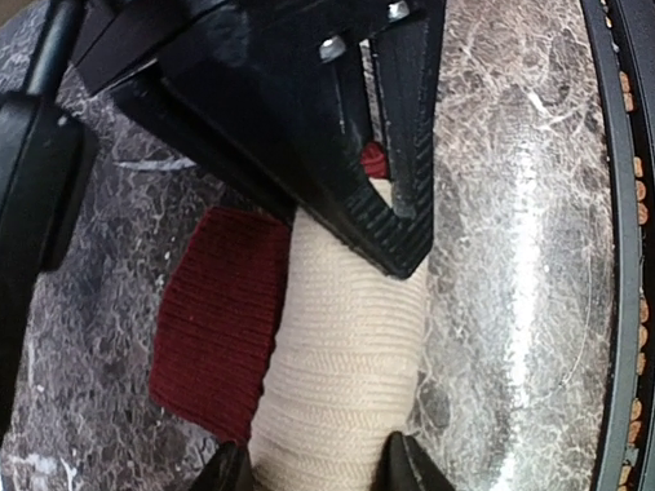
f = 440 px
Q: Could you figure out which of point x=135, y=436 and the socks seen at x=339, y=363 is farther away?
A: Point x=135, y=436
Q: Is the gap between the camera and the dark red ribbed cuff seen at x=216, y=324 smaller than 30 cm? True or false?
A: True
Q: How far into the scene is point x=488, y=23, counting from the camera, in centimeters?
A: 14.8 cm
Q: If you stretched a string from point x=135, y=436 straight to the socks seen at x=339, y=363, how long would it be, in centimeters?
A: 8.9 cm
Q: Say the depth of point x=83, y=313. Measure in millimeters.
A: 146 mm
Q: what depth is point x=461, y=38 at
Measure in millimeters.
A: 148 mm
